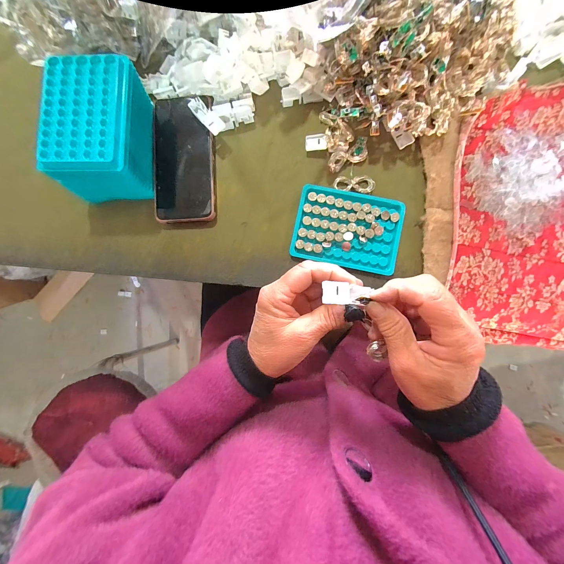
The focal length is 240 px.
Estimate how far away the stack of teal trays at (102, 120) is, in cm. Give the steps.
Edges: (95, 54), (95, 204)
True size: about 17.9 cm
Size in the image = 204 - 54 = 150 px
Distance = focal length * true size / size in the image = 240 * 17.9 / 150 = 28.6 cm
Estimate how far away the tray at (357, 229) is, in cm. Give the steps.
Edges: (295, 218), (400, 239)
True size: about 13.5 cm
Size in the image = sqrt((400 - 295)^2 + (239 - 218)^2) = 107 px
Distance = focal length * true size / size in the image = 240 * 13.5 / 107 = 30.3 cm
